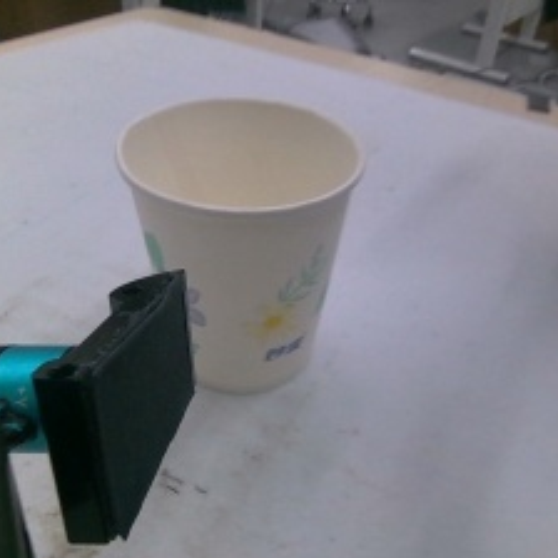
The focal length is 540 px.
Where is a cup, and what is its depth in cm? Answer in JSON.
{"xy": [237, 168], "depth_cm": 19.1}
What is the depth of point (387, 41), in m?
2.772
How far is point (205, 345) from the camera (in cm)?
17.5
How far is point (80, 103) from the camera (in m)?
0.361
